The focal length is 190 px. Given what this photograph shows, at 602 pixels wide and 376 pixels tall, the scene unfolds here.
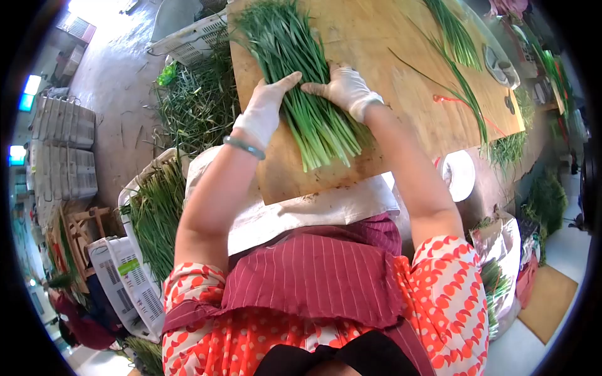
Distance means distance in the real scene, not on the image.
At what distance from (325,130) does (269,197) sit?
0.514 ft

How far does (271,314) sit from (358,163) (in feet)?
0.924

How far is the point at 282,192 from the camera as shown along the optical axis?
35.0 cm

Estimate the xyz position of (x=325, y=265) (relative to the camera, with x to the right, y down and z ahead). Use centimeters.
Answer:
(2.4, 8.8, 20.1)

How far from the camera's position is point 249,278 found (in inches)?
6.55

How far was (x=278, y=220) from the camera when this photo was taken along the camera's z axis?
0.350m

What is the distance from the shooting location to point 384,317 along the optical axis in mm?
136

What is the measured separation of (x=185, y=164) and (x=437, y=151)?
673mm

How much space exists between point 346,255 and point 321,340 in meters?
0.106

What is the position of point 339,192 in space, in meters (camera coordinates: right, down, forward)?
(0.070, 0.010, 0.365)

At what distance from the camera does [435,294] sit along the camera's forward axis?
13.7 cm

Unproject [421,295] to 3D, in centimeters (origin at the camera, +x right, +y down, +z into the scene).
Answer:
(11.9, 11.0, 14.5)

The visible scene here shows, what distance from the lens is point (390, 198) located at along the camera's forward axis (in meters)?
0.346

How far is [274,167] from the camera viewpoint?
0.349 metres

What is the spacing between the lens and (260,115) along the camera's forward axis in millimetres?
253

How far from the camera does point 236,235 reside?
0.371m

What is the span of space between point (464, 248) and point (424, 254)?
0.054 meters
